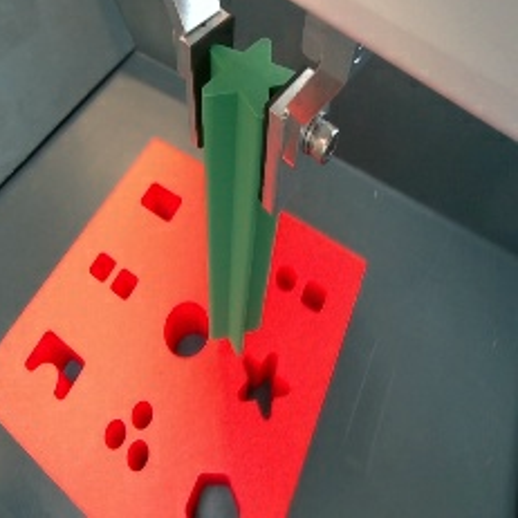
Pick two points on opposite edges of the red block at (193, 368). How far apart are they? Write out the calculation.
True size: about 22.7 cm
Edge pixels: (47, 280), (310, 438)
Size in the image = sqrt((310 - 47)^2 + (438 - 280)^2) = 307 px
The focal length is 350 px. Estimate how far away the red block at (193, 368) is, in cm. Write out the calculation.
Depth = focal length * true size / size in the image = 350 * 22.7 / 307 = 25.9 cm
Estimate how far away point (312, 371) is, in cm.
25.8
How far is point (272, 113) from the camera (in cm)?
11.6
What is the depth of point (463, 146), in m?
0.327
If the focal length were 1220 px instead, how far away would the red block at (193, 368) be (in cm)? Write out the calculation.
Depth = focal length * true size / size in the image = 1220 * 22.7 / 307 = 90.2 cm
